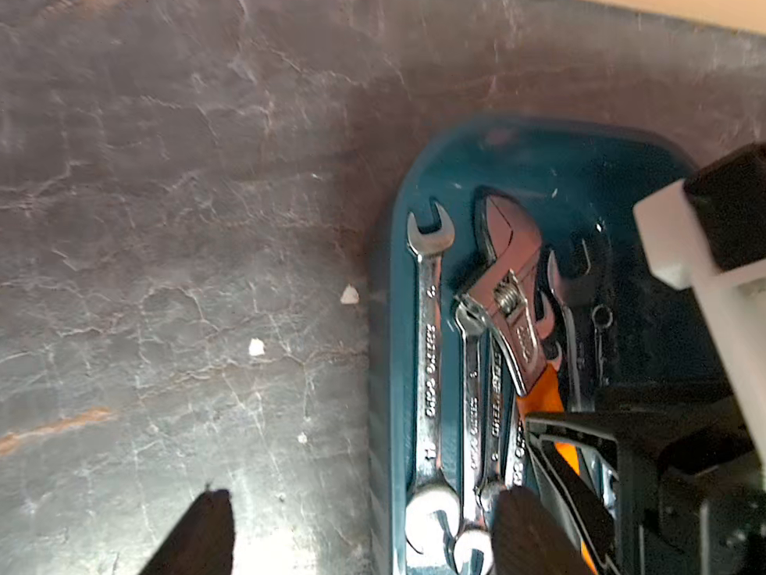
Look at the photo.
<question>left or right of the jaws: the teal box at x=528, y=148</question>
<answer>right</answer>
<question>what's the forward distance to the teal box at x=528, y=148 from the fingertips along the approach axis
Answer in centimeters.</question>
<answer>approximately 16.4 cm</answer>
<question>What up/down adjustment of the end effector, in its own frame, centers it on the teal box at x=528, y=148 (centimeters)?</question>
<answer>0.5 cm up</answer>
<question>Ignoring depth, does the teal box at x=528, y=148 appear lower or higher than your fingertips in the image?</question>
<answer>higher</answer>
